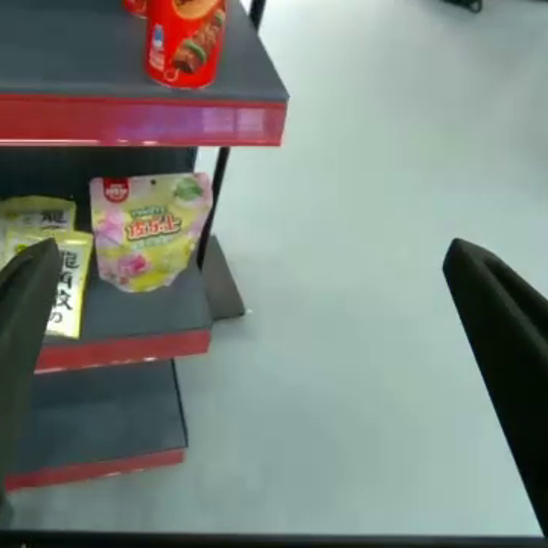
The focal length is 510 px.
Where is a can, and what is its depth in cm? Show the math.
Pixel: (187, 22)
Edges: (146, 44), (221, 44)
Apparent size = 221 - 146 = 75 px
True size ≈ 6.3 cm
Distance = focal length * true size / apparent size = 510 * 6.3 / 75 = 42.8 cm
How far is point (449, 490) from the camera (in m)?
1.359
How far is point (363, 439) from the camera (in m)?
1.400
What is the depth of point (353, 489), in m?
1.312
